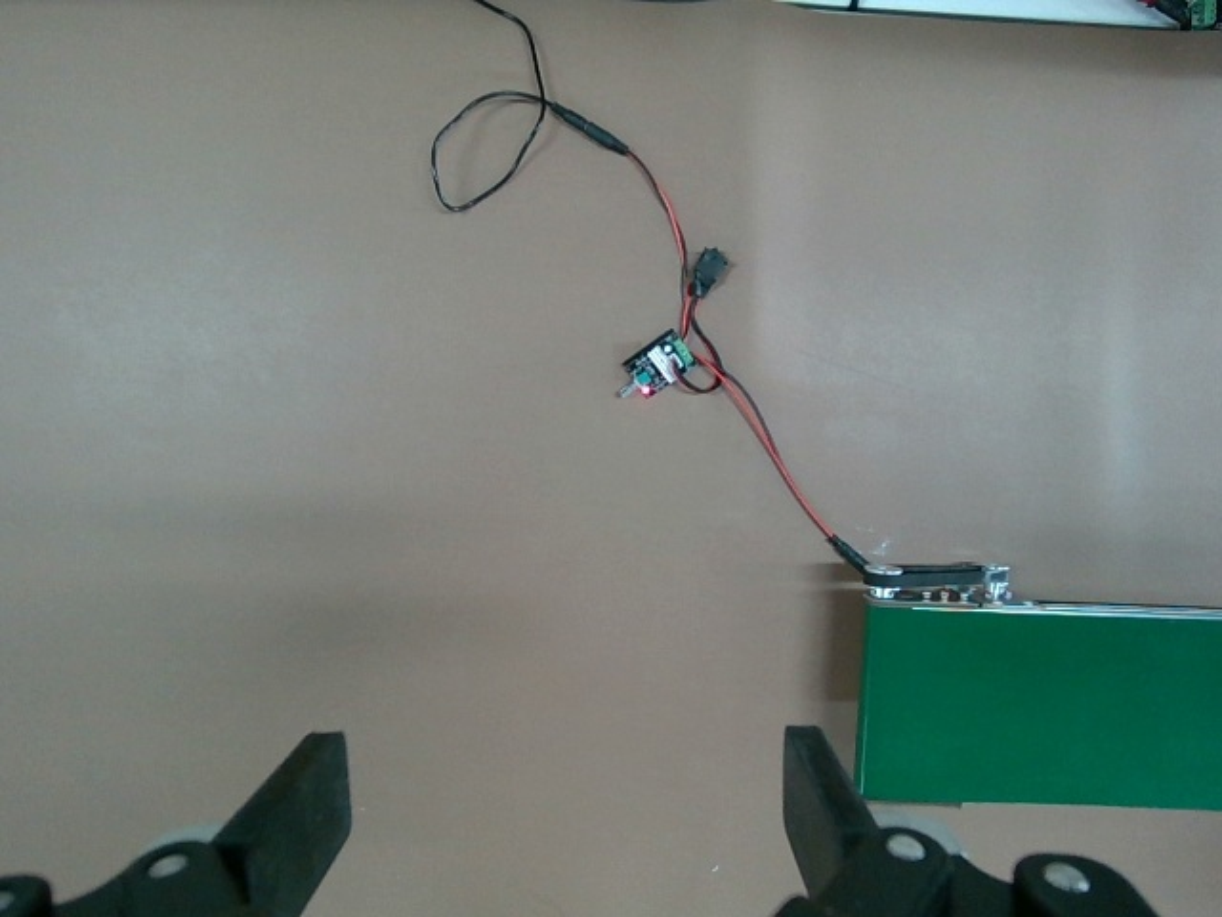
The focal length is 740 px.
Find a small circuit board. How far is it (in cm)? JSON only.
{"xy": [663, 362], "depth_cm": 58.8}
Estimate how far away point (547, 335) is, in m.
0.597
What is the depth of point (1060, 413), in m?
0.606
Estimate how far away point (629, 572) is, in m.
0.612
